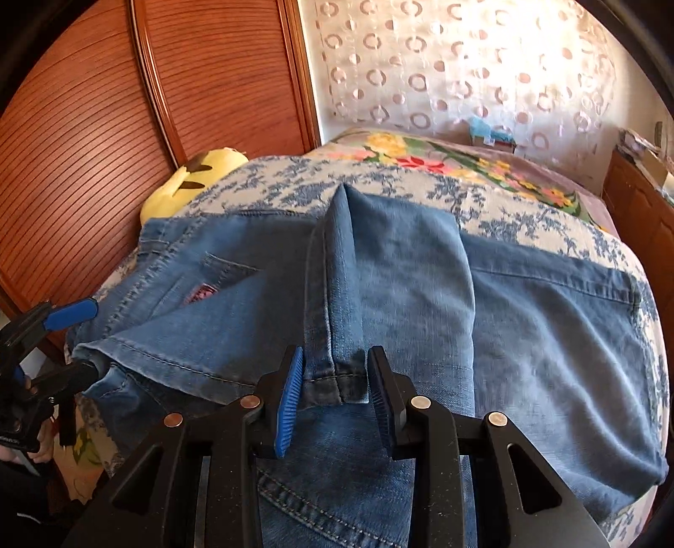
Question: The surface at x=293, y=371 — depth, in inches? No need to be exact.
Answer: Looks like 4 in.

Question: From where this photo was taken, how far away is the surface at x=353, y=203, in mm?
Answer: It's 189 mm away.

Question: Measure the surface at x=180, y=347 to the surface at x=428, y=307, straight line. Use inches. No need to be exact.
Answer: About 6 in.

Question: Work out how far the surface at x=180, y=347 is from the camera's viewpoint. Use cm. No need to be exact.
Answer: About 13 cm.

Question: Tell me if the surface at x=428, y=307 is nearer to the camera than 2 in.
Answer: no

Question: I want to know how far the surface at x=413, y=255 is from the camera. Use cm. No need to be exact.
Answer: I'd say 17 cm.

